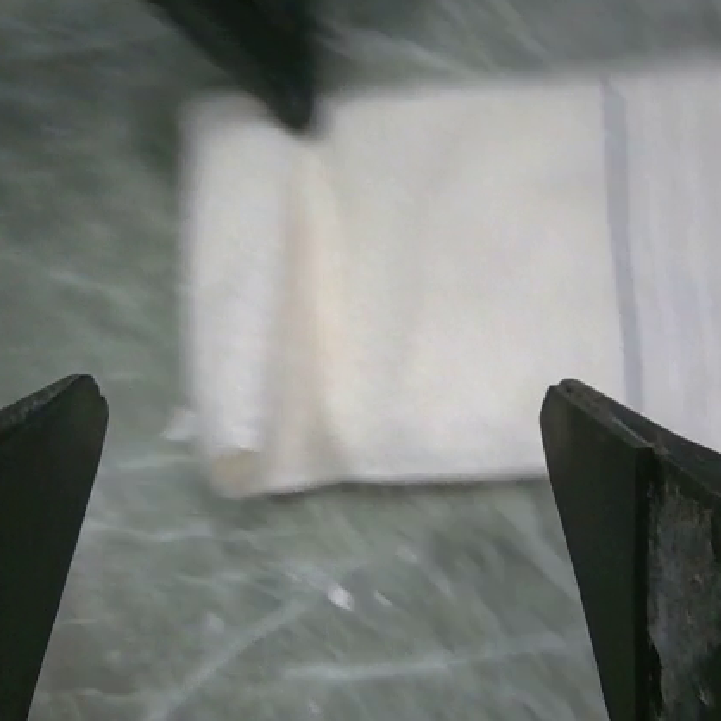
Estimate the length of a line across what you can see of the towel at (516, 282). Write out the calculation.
Real size ≈ 16.1 cm
Opposite edges: (508, 82), (525, 477)
Size in pixels = sqrt((525 - 508)^2 + (477 - 82)^2) = 395 px
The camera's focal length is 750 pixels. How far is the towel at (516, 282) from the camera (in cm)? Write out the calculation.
Depth = focal length * real size / size in pixels = 750 * 16.1 / 395 = 30.6 cm
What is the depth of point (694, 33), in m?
0.327
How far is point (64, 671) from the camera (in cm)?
27.1
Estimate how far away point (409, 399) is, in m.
0.276
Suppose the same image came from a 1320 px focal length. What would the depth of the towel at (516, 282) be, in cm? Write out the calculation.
Depth = focal length * real size / size in pixels = 1320 * 16.1 / 395 = 53.8 cm
